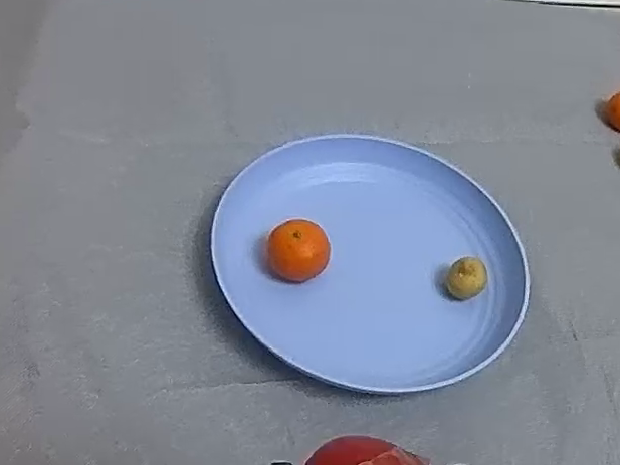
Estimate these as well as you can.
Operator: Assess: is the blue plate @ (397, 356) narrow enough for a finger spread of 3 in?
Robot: no
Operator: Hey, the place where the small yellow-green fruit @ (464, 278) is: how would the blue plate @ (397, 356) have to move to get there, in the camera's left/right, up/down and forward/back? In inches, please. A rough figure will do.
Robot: right 2, up 2, forward 1
